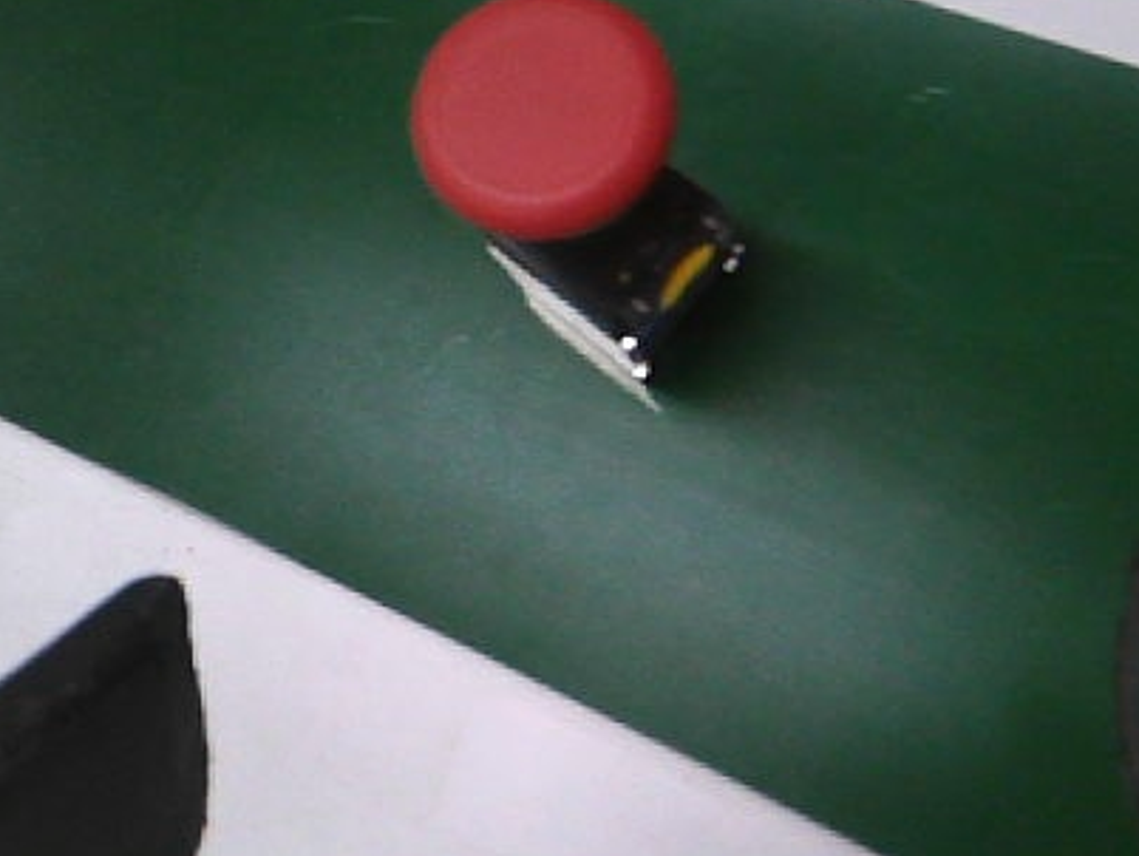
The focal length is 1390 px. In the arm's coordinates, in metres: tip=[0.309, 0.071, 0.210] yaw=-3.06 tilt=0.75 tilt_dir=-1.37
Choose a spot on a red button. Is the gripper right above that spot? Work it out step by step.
Red button: pixel (545, 114)
Spot straight below the gripper: (766, 761)
Gap right in the picture: about -0.019 m
Gap up in the picture: about 0.072 m
Picture right, in the arm's axes = (cos(yaw), sin(yaw)) = (cos(-3.06), sin(-3.06)) = (-0.997, -0.082)
Picture up, in the arm's axes = (-sin(yaw), cos(yaw)) = (0.082, -0.997)
Move = gap right * picture right + gap up * picture up = -0.019 * (-0.997, -0.082) + 0.072 * (0.082, -0.997) = (0.025, -0.070) m
Goal = tip + move = (0.309, 0.071) + (0.025, -0.070) = (0.334, 0.001) m
Length of the move = sqrt(0.025^2 + (-0.070)^2) = 0.074 m
Lined up (within 0.02 m)? 0.074 >= 0.02, so no
